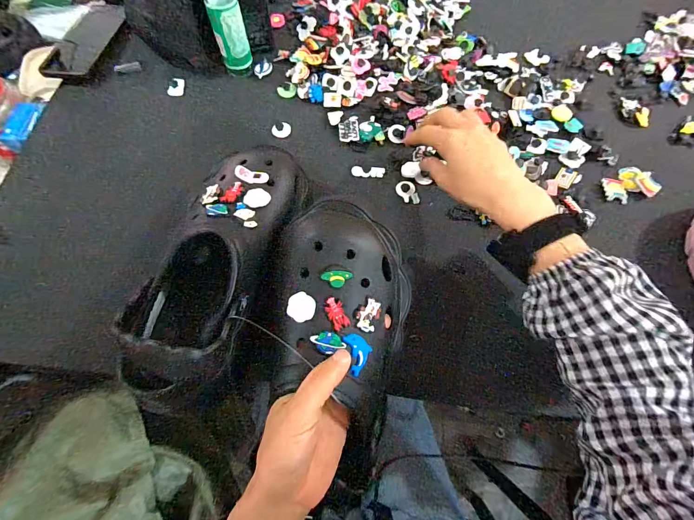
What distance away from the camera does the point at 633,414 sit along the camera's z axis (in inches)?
9.43

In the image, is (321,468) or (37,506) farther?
(37,506)

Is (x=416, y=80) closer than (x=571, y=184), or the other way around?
(x=571, y=184)

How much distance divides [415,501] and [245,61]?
711 mm

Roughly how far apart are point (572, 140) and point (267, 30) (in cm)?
44.2

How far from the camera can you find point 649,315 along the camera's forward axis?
0.830ft

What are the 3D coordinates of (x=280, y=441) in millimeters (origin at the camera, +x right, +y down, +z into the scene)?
(-45, 123, 240)

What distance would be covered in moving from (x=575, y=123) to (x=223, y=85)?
1.602 feet

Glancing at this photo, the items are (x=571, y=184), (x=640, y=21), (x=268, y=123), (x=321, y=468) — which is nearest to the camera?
(x=321, y=468)

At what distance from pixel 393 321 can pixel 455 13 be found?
1.734 feet

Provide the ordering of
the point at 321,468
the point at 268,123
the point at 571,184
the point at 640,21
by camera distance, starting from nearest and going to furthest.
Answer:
1. the point at 321,468
2. the point at 571,184
3. the point at 268,123
4. the point at 640,21

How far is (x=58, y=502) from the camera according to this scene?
56.9 cm

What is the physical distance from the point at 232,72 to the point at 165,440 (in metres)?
0.612

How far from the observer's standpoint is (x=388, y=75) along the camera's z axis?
0.503 metres

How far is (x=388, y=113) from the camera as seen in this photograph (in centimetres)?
47.9

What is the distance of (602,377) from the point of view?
10.37 inches

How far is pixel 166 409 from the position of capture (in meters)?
0.620

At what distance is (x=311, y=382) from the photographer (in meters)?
0.252

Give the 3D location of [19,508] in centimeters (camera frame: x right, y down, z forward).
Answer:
(-50.8, 38.5, 55.0)

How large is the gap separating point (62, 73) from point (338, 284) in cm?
52.3

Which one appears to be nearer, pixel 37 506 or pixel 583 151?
pixel 583 151

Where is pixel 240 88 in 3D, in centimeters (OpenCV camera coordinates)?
(-15.0, -24.3, 50.3)

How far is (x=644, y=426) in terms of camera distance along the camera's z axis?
9.57 inches
